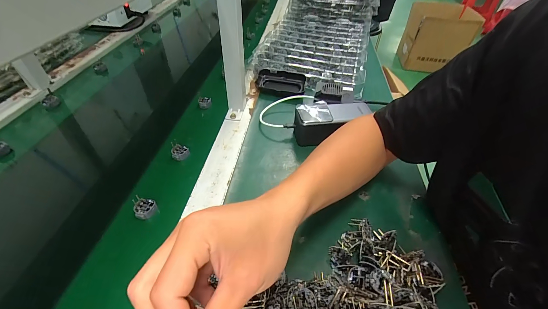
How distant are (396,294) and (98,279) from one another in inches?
13.12

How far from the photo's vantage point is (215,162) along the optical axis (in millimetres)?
415

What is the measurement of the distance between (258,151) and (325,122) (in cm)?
12.3

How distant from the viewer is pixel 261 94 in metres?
0.555

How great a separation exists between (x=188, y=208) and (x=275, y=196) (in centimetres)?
18.2

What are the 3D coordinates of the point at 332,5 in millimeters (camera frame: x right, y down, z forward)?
(193, -488, 837)

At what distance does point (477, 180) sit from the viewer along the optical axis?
0.257 metres

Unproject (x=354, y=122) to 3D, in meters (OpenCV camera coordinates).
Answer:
(0.108, -0.043, 0.344)

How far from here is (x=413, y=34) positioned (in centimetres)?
197.3

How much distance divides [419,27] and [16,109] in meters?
2.315

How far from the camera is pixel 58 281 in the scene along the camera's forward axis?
838 mm

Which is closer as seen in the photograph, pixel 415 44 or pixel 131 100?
pixel 131 100

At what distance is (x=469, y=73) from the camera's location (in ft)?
0.795

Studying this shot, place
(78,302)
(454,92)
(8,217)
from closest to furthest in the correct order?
(454,92), (78,302), (8,217)

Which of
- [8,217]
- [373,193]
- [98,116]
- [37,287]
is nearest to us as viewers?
[373,193]

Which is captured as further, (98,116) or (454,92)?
(98,116)

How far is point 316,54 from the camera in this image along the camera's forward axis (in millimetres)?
654

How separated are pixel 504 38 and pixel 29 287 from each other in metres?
1.199

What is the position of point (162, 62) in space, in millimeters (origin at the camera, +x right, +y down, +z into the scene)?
(-425, -351, 973)

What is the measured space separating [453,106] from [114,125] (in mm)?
1144

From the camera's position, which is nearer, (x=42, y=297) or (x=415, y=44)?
(x=42, y=297)

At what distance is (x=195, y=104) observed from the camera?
52.8 centimetres

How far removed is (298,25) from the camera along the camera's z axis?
0.801 metres
